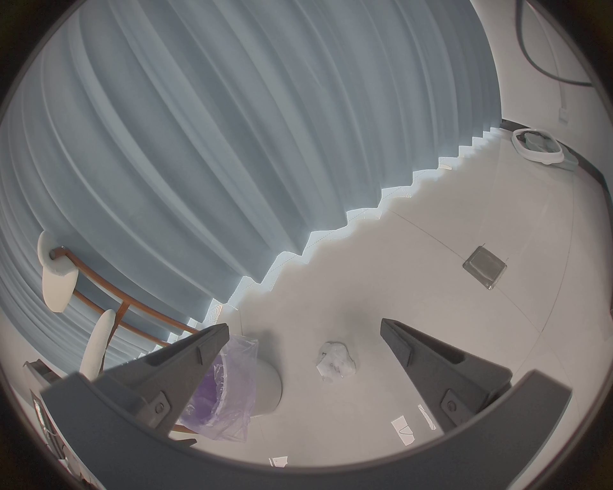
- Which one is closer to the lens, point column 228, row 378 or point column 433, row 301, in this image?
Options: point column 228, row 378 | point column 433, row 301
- point column 228, row 378
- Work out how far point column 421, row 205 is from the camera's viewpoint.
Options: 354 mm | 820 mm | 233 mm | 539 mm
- 539 mm
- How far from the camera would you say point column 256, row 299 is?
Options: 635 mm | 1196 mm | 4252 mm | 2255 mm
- 635 mm
